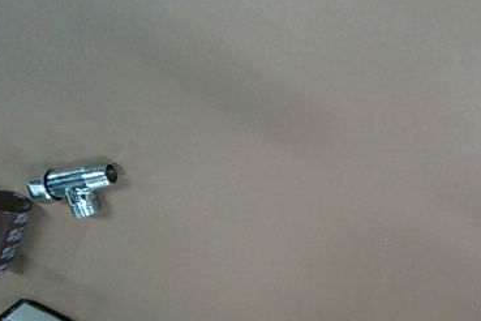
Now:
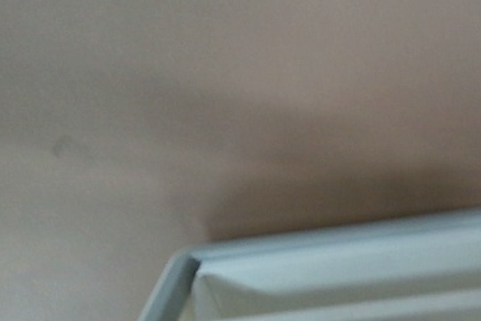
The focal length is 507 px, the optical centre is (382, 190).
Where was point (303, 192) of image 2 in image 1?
out of view
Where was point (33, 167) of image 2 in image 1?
out of view
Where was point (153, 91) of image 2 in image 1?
out of view
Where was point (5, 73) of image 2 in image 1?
out of view
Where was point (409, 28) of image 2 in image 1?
out of view
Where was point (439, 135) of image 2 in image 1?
out of view
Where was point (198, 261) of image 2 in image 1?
out of view
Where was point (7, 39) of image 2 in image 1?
out of view
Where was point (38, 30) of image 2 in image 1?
out of view
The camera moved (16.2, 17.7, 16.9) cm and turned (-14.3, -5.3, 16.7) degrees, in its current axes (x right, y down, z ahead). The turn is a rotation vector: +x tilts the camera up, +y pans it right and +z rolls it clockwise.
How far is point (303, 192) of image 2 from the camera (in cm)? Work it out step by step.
In image 1: out of view, so can't triangulate
Estimated depth ≈ 35.4 cm
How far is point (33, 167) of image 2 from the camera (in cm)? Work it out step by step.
In image 1: out of view, so can't triangulate
Estimated depth ≈ 34.5 cm
